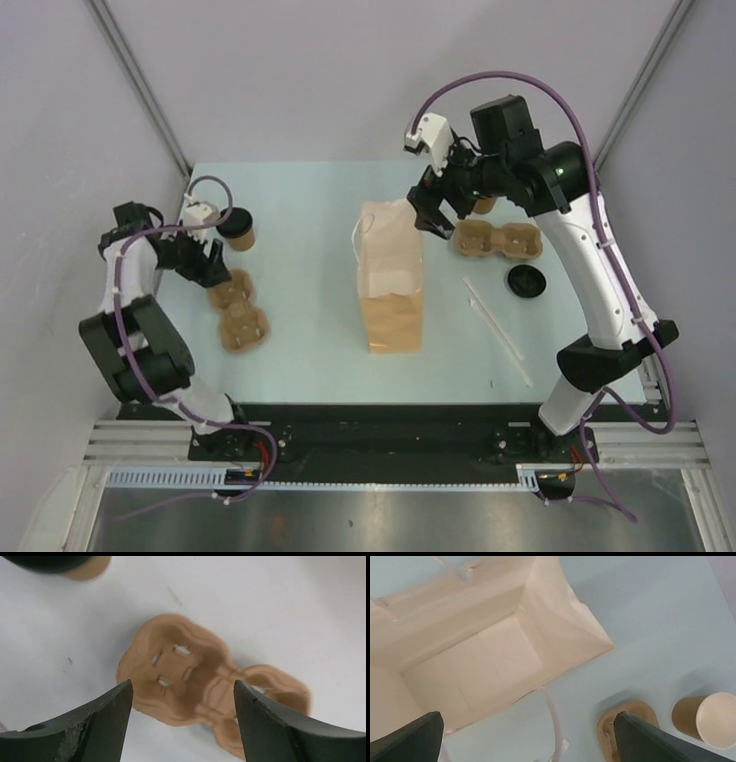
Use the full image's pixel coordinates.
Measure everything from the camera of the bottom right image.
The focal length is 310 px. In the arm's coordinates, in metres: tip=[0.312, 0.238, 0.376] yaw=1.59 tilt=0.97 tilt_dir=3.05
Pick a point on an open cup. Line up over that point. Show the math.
Open cup: pixel (710, 720)
Going straight down, the gripper lands at: (495, 709)
Offset right in the picture ≈ 0.332 m
Offset up in the picture ≈ -0.019 m
Picture right, in the arm's axes = (cos(yaw), sin(yaw)) = (cos(1.59), sin(1.59)) = (-0.019, 1.000)
Picture up, in the arm's axes = (-sin(yaw), cos(yaw)) = (-1.000, -0.019)
Move = offset right × picture right + offset up × picture up = 0.332 × (-0.019, 1.000) + (-0.019) × (-1.000, -0.019) = (0.013, 0.332) m
Goal = tip + move = (0.312, 0.238) + (0.013, 0.332) = (0.325, 0.570) m
Length of the move = √(0.013² + 0.332²) = 0.332 m
Lined up before the move (within 0.02 m)? 0.332 ≥ 0.02, so no
